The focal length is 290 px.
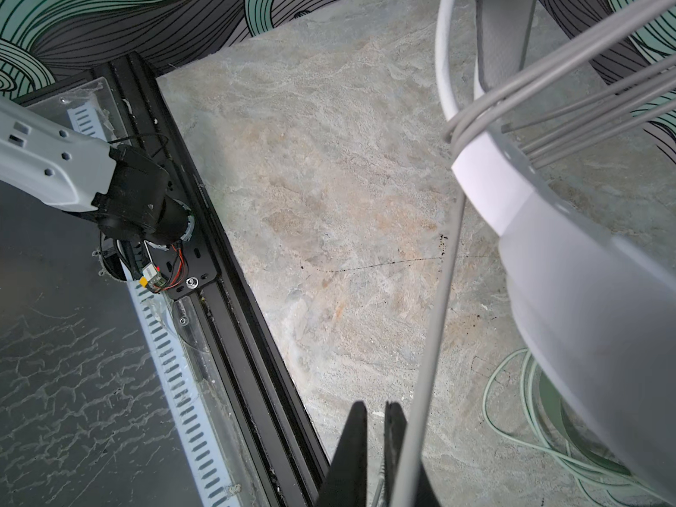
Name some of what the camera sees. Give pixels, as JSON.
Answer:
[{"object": "headband", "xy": [491, 184]}, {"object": "white cable", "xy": [437, 319]}]

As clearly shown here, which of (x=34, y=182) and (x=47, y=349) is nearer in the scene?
(x=34, y=182)

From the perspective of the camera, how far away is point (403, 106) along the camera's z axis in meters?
0.495

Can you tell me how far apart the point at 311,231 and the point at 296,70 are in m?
0.282

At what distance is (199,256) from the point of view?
1.482 feet

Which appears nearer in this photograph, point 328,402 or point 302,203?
point 328,402

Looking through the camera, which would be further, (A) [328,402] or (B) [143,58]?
(B) [143,58]

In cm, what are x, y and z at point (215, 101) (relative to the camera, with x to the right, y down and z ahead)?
(-20.3, -24.1, 52.1)

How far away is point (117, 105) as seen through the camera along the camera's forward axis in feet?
1.729

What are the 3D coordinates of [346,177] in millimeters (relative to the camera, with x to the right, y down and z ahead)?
(17, -115, 473)

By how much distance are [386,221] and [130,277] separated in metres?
0.384

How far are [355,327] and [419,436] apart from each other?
1.143ft

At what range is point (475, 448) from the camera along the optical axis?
371 millimetres

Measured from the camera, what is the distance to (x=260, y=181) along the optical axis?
483 mm

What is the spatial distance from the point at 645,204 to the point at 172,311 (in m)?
0.753

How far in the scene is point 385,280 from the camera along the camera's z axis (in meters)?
0.431

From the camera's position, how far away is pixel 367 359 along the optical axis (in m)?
0.408

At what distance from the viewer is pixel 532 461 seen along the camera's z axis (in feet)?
1.183
